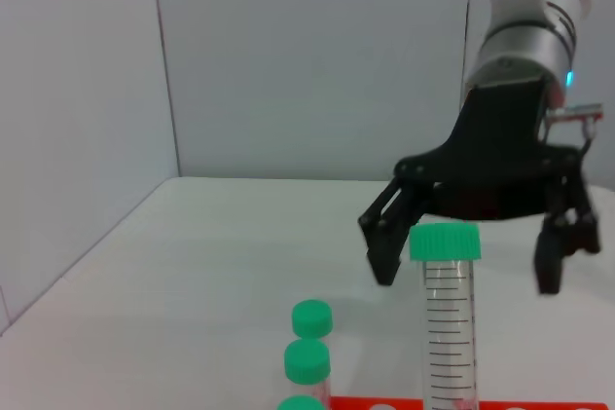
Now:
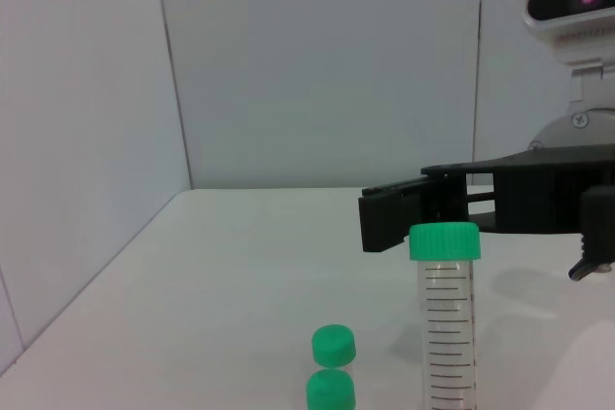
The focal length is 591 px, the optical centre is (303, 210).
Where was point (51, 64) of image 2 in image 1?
[45, 46]
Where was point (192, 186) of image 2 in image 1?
[180, 172]
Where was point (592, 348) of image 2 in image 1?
[560, 337]
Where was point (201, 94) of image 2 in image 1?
[192, 83]
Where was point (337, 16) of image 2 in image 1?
[328, 10]
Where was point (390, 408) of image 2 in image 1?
[365, 387]
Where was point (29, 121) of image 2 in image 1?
[22, 100]
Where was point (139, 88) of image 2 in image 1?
[131, 73]
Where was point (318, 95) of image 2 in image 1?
[308, 88]
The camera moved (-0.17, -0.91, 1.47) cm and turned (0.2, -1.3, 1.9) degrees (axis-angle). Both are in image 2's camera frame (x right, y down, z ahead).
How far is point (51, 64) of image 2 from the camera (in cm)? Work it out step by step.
In image 1: (45, 46)
Lens distortion: small
With the camera's turn undone = (45, 46) rotated by (-0.2, 1.3, -1.9) degrees = (56, 58)
Shift in y = 58 − 64 = -6 px, too small to triangulate
Depth ≈ 53.3 cm
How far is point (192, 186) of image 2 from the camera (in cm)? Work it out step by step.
In image 1: (180, 172)
Lens distortion: small
With the camera's turn undone = (180, 172) rotated by (-0.2, 1.3, -1.9) degrees = (193, 178)
Shift in y = 178 − 186 = -8 px, too small to triangulate
Depth ≈ 85.8 cm
